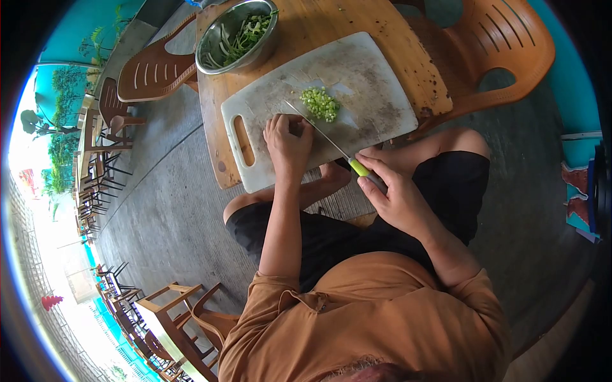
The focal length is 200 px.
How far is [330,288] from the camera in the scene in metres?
0.324

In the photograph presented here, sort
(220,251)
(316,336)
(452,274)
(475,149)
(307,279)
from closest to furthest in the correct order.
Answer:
(316,336) < (452,274) < (475,149) < (307,279) < (220,251)

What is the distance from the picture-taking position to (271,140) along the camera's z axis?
1.133ft

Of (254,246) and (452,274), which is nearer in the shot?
(452,274)

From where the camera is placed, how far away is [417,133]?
2.344ft

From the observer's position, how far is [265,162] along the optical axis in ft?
1.372

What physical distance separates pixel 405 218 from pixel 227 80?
1.709 feet

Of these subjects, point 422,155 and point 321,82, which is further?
point 422,155

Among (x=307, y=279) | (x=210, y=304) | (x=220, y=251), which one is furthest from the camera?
(x=210, y=304)

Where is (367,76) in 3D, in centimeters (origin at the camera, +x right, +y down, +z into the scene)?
(11.4, -22.7, 33.1)

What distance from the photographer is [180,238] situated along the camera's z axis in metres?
1.393

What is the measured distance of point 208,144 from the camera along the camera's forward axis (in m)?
0.473

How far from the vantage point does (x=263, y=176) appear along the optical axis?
0.422 m

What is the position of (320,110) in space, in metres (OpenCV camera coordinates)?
(0.020, -0.155, 0.361)

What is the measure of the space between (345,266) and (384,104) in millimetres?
320

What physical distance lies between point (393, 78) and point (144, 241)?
2.699m

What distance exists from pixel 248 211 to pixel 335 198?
0.558m

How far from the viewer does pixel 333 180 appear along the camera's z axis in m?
0.718

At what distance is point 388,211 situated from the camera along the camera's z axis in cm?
26.4

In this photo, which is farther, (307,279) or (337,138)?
(307,279)

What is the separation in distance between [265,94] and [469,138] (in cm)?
46.8

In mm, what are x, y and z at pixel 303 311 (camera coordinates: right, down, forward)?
(-10, 187, 262)

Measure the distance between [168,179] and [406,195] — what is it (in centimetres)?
175.1
